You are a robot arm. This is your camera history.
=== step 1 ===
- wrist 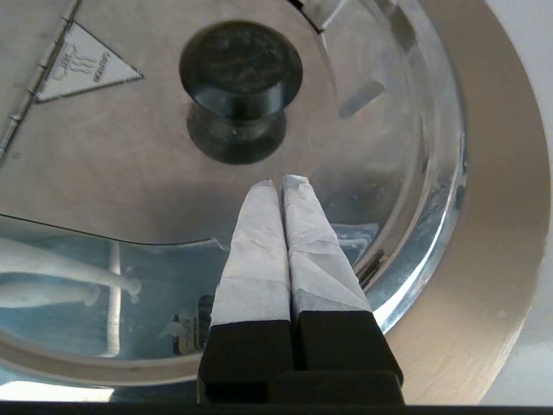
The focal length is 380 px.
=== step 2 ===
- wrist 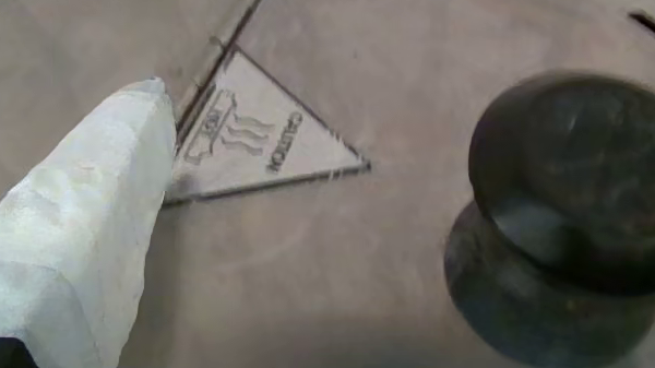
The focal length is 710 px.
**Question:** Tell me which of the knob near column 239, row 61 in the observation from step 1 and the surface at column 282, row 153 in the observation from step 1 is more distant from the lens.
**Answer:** That would be the surface at column 282, row 153 in the observation from step 1.

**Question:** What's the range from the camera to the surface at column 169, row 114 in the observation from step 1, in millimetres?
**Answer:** Looks like 158 millimetres.

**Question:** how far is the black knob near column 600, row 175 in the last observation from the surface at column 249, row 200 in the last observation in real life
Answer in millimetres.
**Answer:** I get 67 millimetres.

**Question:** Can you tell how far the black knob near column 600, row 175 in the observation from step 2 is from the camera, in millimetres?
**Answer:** 115 millimetres or so.

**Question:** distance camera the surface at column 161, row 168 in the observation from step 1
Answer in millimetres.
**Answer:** It's about 151 millimetres away.

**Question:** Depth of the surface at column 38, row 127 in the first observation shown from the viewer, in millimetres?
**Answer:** 149 millimetres, roughly.

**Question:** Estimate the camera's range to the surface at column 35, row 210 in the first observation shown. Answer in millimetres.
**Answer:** The camera is 136 millimetres from the surface at column 35, row 210 in the first observation shown.

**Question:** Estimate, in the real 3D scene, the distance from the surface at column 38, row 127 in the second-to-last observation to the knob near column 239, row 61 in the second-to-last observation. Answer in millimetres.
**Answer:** Around 89 millimetres, point to point.

